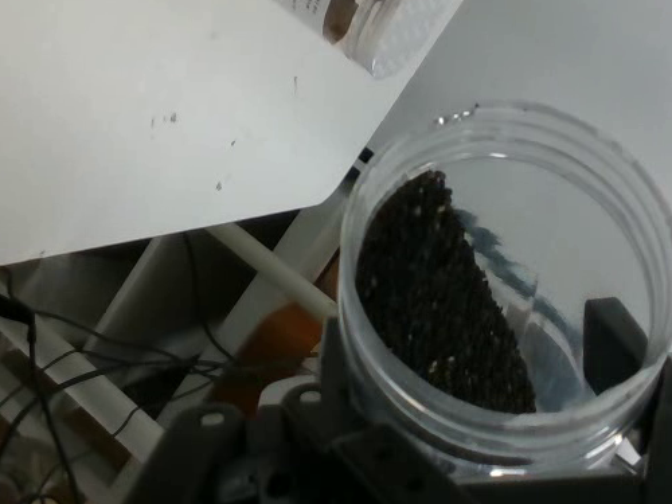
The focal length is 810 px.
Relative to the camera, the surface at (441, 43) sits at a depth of 1.13 m.
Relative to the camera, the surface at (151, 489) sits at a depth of 0.12 m.
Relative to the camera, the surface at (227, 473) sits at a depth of 0.13 m.
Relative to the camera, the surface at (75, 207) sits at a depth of 0.50 m.
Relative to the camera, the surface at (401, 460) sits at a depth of 0.11 m.
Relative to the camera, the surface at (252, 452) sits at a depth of 0.14 m.
